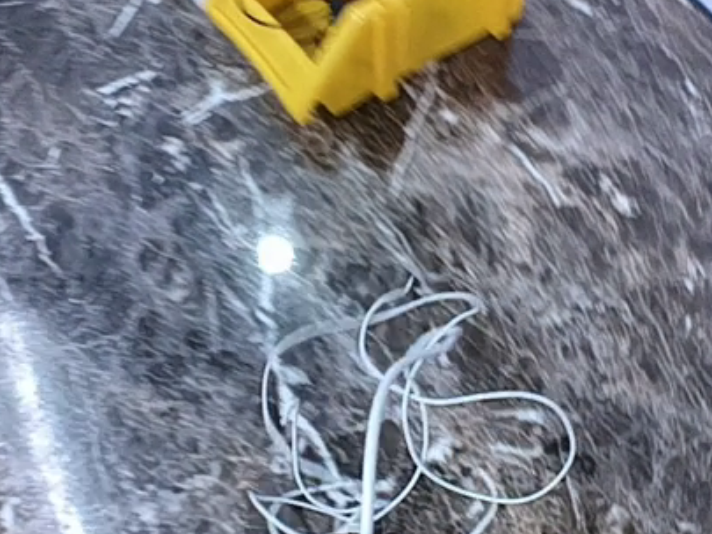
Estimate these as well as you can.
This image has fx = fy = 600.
Looking at this photo, what's the depth of the spot at pixel <602, 120> in cm?
Answer: 32.7
how about the spot at pixel <0, 431>, is it farther than 50 cm from the camera
Return a boolean.
Answer: false
Based on this photo, what's the distance between the spot at pixel <266, 281> and the spot at pixel <130, 512> in cm?
Answer: 13.2
If you stretched a string from the spot at pixel <709, 399> straight to the spot at pixel <0, 431>, how long would it be in cm?
Answer: 36.1
Please tell me the depth of the spot at pixel <677, 353> as seen from the camera. (Unit: cm)
Answer: 26.8
Depth-wise, which is further back, the spot at pixel <266, 281> or the spot at pixel <130, 512>?
Answer: spot at pixel <266, 281>
